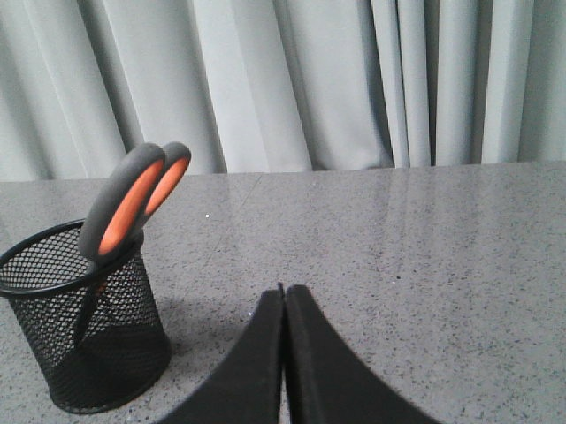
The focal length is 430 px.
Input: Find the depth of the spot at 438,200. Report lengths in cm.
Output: 48
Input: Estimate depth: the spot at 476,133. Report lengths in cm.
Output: 59
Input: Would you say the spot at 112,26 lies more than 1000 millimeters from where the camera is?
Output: no
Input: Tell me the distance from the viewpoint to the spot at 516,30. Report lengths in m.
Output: 0.50
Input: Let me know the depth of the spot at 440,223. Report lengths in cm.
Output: 44
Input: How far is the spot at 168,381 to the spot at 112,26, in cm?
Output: 48
